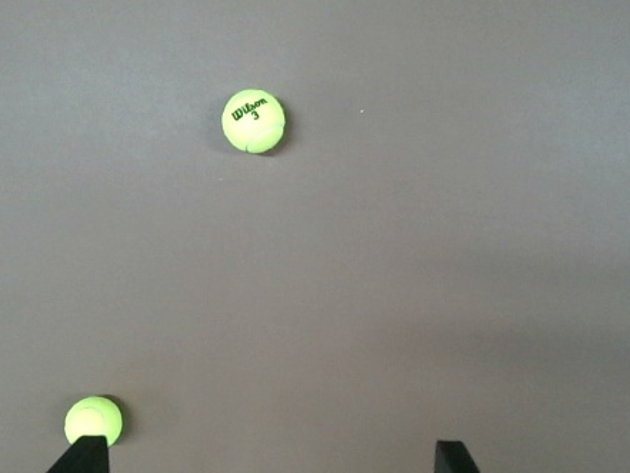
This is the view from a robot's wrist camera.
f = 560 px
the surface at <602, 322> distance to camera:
66.9 cm
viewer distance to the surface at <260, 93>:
60.7 cm
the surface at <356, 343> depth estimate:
68.3 cm
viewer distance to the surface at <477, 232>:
66.2 cm
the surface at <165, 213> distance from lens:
67.2 cm
